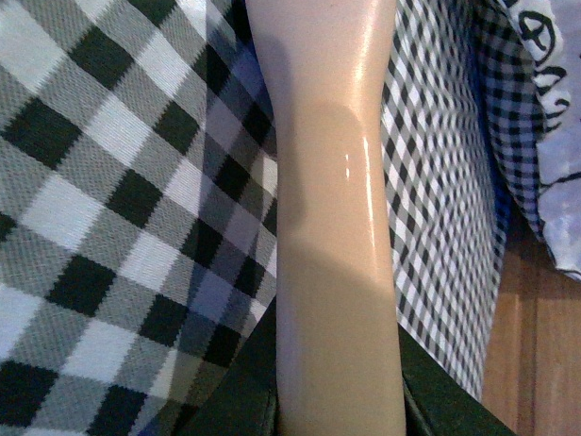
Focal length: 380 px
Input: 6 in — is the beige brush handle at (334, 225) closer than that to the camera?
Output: Yes
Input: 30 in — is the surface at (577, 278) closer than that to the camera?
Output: Yes
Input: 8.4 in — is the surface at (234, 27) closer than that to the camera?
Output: Yes
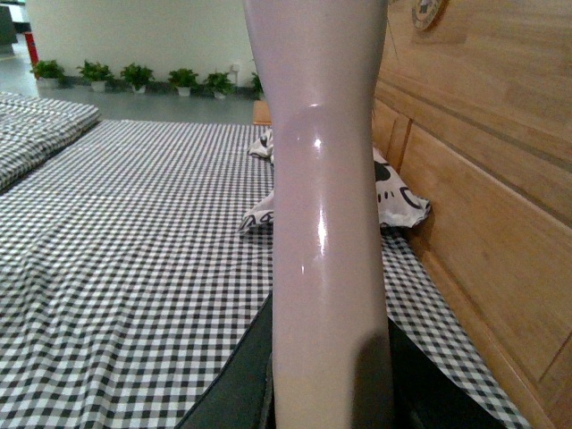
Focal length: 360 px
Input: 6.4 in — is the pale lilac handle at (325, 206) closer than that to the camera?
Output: Yes
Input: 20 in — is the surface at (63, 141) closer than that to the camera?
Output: No
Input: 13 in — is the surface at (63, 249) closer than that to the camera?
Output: No
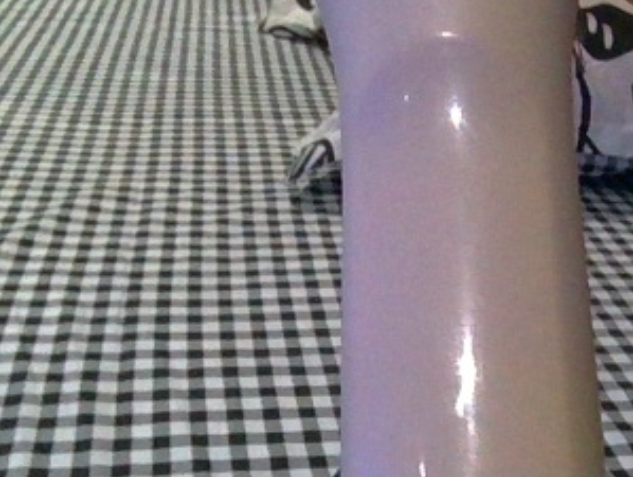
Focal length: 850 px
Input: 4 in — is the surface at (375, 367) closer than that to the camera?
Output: Yes
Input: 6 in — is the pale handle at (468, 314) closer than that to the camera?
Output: Yes
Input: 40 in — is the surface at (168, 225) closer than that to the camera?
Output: Yes
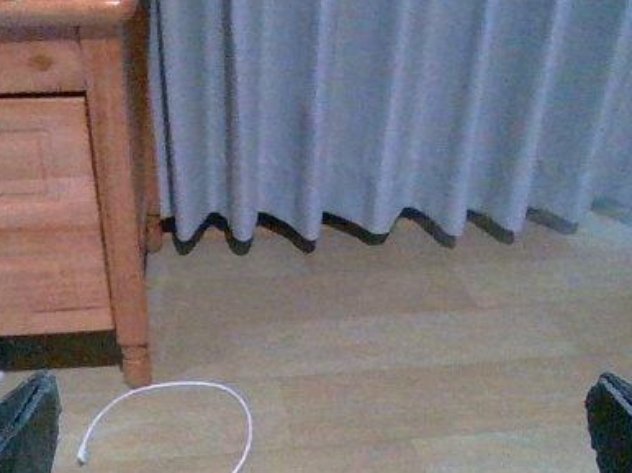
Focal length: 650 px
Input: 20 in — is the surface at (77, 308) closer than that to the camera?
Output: No
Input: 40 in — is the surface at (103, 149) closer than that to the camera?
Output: Yes
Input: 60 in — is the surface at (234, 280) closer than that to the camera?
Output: Yes
